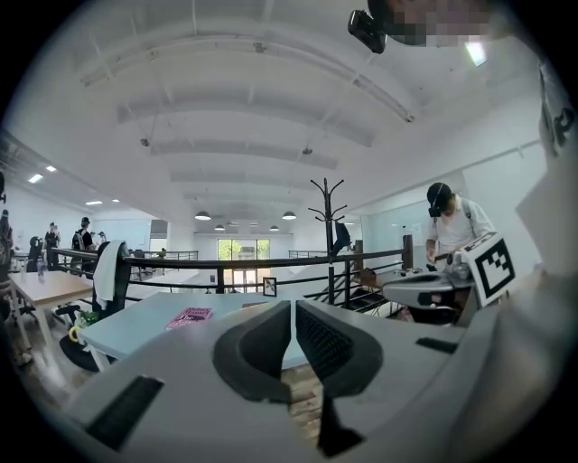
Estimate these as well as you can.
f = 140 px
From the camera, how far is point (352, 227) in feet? About 15.7 feet from the camera.
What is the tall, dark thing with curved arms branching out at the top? A coat rack
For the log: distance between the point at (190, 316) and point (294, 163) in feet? I'd say 14.0 feet.
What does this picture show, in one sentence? A fisheye view past a dark two-jawed gripper shows a large white room with tables, black railings and a few people.
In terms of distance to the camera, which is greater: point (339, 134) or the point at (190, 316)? That would be point (339, 134).
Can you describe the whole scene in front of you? You are looking past a dark gripper into a big, bright room with a white ceiling and hanging lamps. There are tables with a few things on them, and dark railings run across the middle. A person in a white shirt and a black headset stands on the right, and more people are over on the left.
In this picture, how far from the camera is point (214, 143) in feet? Point (214, 143) sits about 9.5 feet away.
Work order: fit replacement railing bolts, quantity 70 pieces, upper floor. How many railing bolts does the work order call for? 70 pieces
